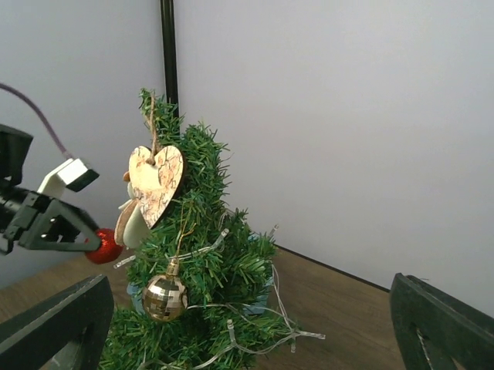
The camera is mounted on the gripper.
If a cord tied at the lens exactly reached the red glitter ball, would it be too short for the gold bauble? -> no
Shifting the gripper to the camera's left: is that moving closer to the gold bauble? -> yes
